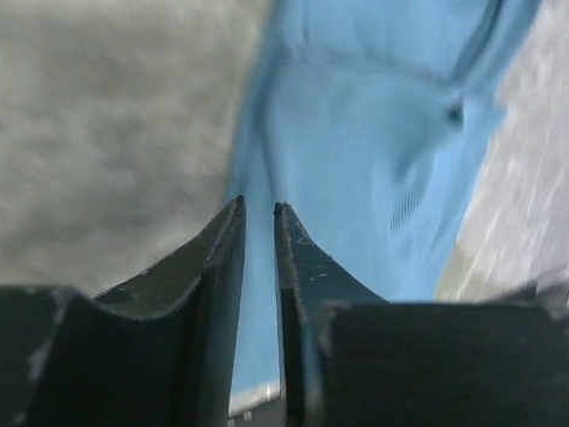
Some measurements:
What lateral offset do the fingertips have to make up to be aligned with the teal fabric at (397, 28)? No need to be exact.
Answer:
right by 7 cm
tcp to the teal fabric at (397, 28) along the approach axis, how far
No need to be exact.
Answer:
13 cm
